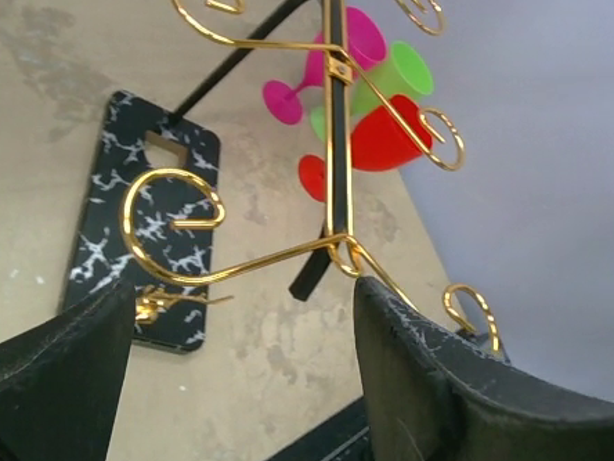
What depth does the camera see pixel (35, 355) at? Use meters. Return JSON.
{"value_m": 0.089}
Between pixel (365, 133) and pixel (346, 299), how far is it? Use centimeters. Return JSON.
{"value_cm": 21.5}
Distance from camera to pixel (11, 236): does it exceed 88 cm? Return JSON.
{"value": false}
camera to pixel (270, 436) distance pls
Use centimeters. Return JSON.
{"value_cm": 55.7}
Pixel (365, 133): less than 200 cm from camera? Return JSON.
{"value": true}
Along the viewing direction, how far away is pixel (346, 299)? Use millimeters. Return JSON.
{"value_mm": 711}
